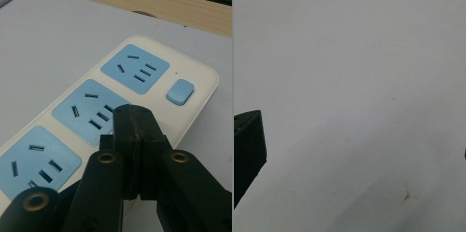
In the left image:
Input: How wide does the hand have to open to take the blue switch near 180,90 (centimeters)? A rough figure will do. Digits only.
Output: 1
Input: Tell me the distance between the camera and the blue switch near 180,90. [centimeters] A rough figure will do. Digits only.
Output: 13
